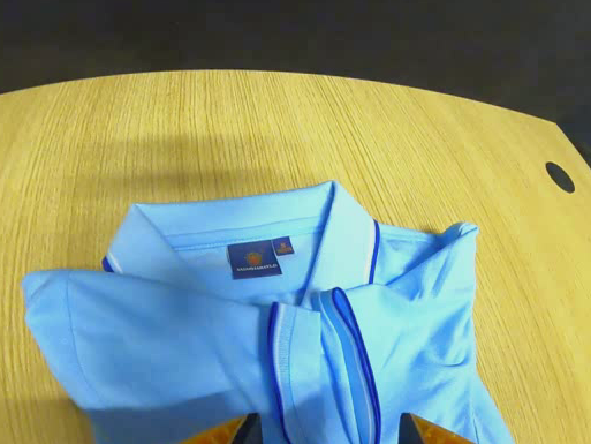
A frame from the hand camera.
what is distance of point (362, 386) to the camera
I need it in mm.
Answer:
172 mm
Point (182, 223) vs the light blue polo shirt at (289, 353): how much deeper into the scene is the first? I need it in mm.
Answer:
47 mm
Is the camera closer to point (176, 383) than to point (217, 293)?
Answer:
yes
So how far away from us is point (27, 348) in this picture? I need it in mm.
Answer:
158 mm
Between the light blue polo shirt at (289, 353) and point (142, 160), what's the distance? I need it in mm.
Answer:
192 mm
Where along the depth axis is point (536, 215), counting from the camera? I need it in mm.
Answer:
328 mm
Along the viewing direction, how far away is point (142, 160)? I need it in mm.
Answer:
262 mm
